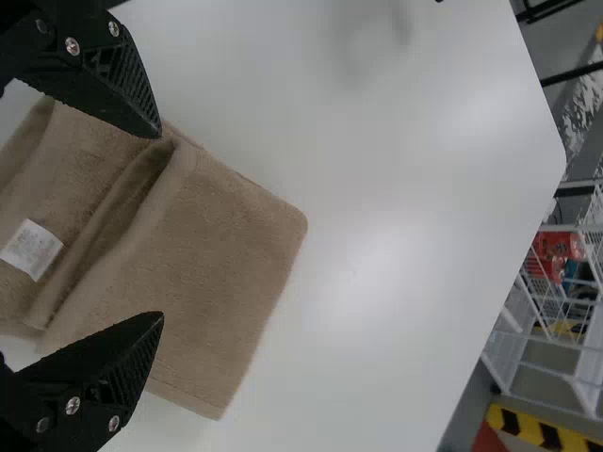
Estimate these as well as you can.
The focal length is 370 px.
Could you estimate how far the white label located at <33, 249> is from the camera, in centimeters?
23.7 cm.
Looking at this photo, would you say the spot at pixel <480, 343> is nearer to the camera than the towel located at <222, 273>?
Nope.
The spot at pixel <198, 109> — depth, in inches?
12.8 in.
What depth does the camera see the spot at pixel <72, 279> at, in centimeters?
24.8 cm.
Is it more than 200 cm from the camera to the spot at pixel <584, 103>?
Yep.
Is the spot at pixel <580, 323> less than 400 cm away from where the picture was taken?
Yep.
